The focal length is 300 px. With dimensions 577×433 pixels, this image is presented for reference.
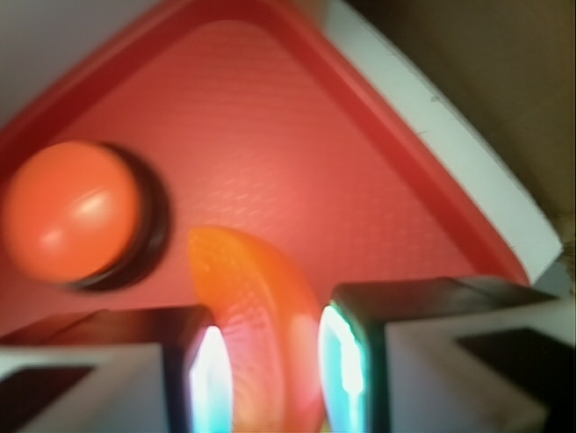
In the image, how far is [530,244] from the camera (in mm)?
175

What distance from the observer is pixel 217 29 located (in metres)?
0.188

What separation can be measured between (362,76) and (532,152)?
116 millimetres

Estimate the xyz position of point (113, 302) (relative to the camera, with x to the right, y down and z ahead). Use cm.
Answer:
(-9.3, 4.7, 16.8)

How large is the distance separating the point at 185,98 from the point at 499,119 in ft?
0.644

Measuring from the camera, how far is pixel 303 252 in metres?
0.170

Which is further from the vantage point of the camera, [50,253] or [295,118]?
[295,118]

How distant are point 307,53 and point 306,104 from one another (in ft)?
0.096

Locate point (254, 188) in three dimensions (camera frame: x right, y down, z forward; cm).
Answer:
(-1.1, -1.9, 17.5)

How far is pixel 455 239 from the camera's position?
16.7cm

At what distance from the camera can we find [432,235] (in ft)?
0.558

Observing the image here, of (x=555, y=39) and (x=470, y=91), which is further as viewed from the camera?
(x=470, y=91)

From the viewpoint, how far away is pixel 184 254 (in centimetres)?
17.1

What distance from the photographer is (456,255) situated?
0.169 meters

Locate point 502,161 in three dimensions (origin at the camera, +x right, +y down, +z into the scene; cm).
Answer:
(14.8, -3.9, 18.3)

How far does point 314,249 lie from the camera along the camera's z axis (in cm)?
17.0

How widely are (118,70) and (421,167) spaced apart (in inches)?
7.61

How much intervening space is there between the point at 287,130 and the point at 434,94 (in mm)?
101

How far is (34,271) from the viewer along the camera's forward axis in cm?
13.8
